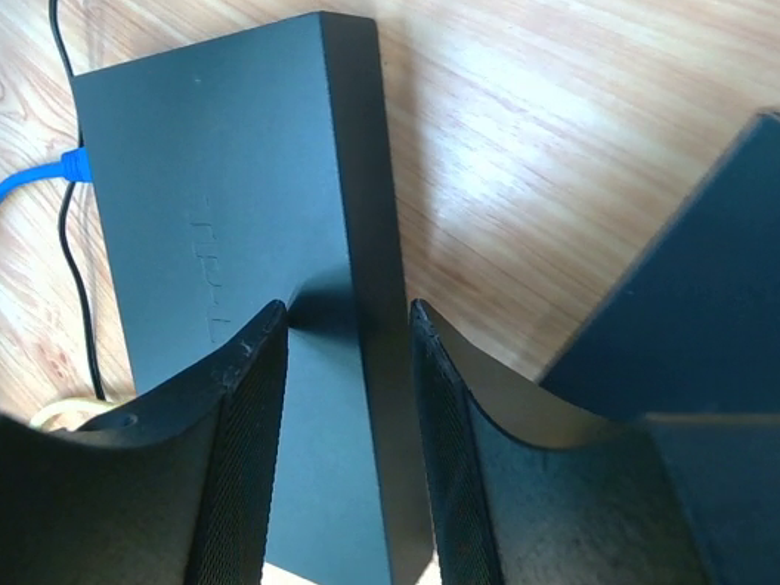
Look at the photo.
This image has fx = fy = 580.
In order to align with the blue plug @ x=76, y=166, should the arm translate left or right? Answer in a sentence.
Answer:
Aligning the TCP with the blue plug @ x=76, y=166 requires a shift to the left.
